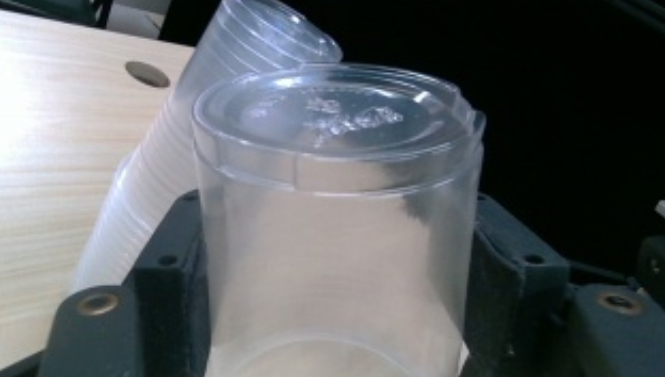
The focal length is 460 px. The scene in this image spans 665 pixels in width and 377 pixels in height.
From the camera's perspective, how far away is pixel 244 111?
7.9 centimetres

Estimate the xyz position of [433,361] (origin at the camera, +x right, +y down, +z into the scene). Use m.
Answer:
(0.017, 0.029, 0.079)

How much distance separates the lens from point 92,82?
0.408m

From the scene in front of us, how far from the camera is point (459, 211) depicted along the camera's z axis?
2.91 inches

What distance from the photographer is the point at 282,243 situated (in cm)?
6.8

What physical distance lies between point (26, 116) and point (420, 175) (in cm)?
35.7

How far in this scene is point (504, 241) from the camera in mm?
82

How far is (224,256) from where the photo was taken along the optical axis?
2.91 inches

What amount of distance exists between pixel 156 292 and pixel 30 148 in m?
0.298

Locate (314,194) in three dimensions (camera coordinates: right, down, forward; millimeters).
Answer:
(-3, 1, 65)

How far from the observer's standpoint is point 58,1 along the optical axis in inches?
38.78

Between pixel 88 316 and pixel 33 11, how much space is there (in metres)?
1.150

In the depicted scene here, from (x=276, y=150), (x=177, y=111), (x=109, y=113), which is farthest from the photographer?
(x=109, y=113)

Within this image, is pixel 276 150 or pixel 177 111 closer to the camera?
pixel 276 150

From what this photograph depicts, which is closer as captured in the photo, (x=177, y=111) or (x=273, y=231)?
(x=273, y=231)

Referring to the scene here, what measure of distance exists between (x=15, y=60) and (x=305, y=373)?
1.368 feet

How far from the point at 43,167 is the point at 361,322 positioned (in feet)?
0.996

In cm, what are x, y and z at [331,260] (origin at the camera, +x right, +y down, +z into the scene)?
(0.0, 1.1, 6.8)

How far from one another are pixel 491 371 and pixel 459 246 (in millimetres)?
24

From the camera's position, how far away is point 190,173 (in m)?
0.179

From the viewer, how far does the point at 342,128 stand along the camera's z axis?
3.00 inches

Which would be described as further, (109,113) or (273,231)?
(109,113)

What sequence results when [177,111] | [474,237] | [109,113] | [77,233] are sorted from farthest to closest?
1. [109,113]
2. [77,233]
3. [177,111]
4. [474,237]
